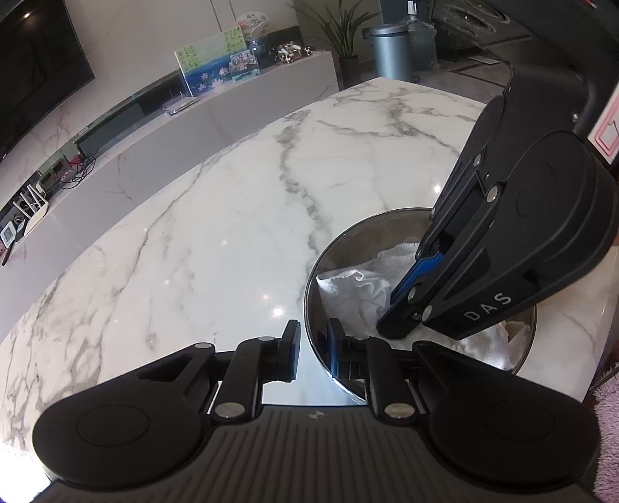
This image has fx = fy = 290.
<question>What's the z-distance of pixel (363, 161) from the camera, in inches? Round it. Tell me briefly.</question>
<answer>From the viewpoint of this photo, pixel (363, 161) is 14 in away.</answer>
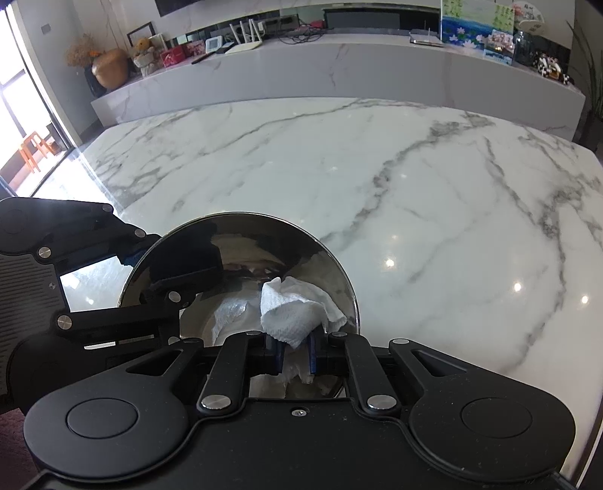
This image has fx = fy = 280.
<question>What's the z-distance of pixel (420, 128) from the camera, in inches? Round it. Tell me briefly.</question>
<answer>From the viewpoint of this photo, pixel (420, 128) is 13 in away.</answer>
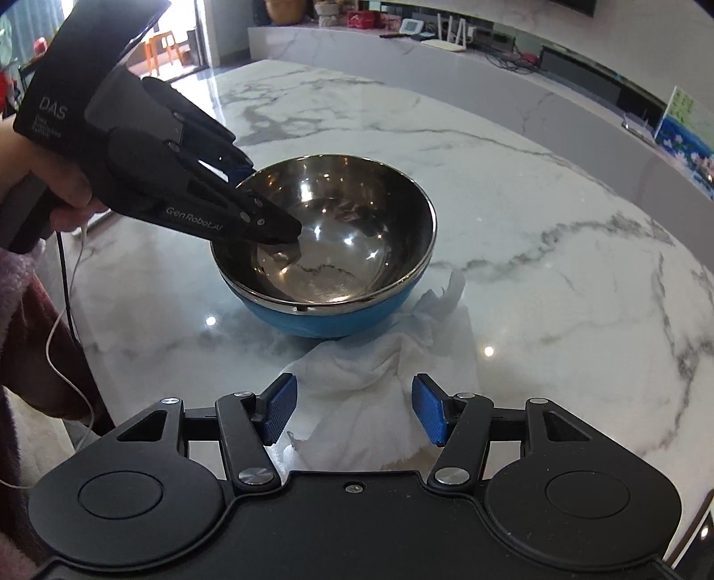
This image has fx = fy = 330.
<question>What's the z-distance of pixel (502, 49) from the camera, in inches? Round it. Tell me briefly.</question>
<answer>From the viewpoint of this photo, pixel (502, 49) is 44 in away.</answer>
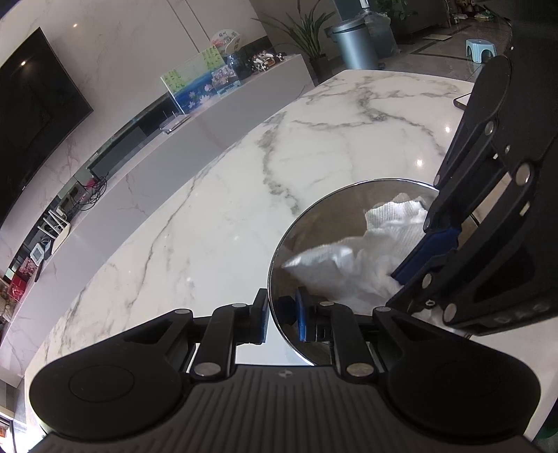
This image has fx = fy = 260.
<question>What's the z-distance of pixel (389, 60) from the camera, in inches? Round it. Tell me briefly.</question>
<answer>From the viewpoint of this photo, pixel (389, 60) is 62 in away.</answer>
